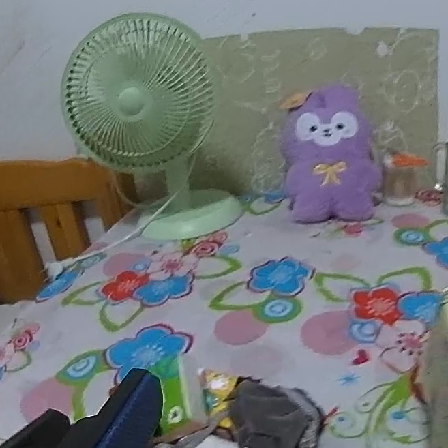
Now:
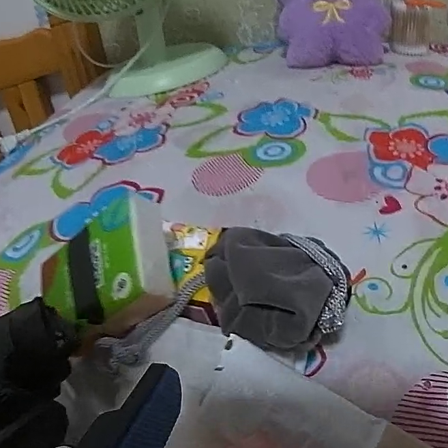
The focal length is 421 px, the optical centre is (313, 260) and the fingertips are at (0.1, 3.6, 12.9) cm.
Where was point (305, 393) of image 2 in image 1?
out of view
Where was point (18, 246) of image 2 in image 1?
[77, 367]
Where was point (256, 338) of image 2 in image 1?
out of view
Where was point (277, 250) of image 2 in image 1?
[273, 400]
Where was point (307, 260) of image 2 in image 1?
[292, 406]
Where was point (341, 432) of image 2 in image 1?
out of view
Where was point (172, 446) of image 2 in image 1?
out of view
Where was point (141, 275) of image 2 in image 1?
[188, 409]
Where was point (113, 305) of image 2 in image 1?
[168, 426]
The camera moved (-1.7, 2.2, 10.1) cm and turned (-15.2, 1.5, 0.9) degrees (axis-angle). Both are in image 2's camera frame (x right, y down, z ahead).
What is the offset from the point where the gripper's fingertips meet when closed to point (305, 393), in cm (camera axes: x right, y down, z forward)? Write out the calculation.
Same point in image 1: out of view, so can't triangulate
Depth ≈ 13.7 cm
Right of the camera ≈ -0.3 cm
Down from the camera ≈ 4.5 cm
Offset = (right, down, depth) - fingertips = (-0.3, 4.5, 13.7) - (0.1, 3.6, 12.9) = (-0.4, 0.9, 0.8) cm
Would the fingertips close on that exact spot? maybe
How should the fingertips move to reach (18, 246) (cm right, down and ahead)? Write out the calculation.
Same point in image 1: (77, 367)
Lens distortion: too large to triangulate
Depth ≈ 25.3 cm
Right of the camera ≈ -21.6 cm
Down from the camera ≈ -1.0 cm
Offset = (right, down, depth) - fingertips = (-21.6, -1.0, 25.3) - (0.1, 3.6, 12.9) = (-21.7, -4.6, 12.4) cm
Would the fingertips close on that exact spot? no
